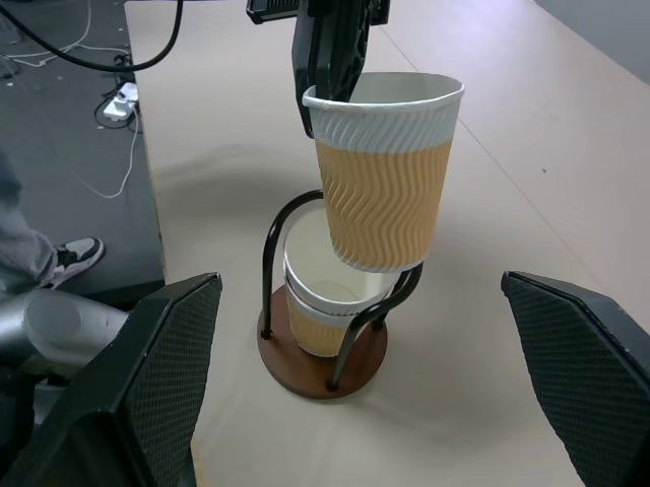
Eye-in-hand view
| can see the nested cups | True |
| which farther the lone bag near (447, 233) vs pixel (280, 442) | No lone bag visible |
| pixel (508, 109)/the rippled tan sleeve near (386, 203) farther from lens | Pixel (508, 109) |
